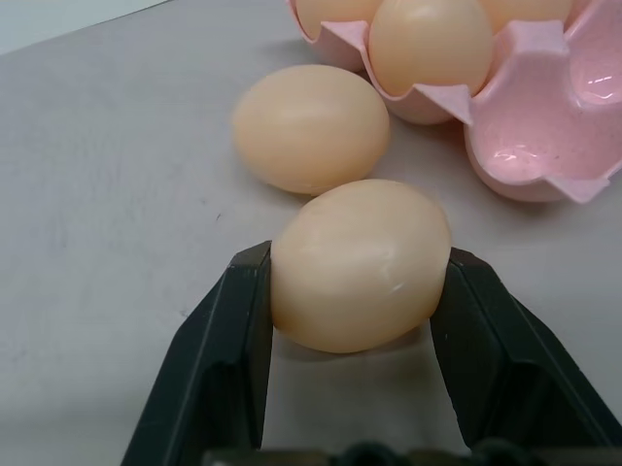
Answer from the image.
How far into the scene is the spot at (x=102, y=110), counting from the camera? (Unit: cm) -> 15.7 cm
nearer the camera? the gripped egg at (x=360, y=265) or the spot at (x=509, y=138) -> the gripped egg at (x=360, y=265)
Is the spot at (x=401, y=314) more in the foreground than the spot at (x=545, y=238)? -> yes
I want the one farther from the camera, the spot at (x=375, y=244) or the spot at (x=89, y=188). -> the spot at (x=89, y=188)
